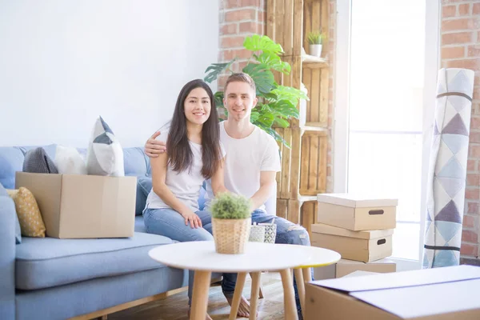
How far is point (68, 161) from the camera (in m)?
2.279
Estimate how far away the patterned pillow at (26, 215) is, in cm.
215.4
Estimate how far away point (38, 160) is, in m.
2.293
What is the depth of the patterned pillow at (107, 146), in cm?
223.6
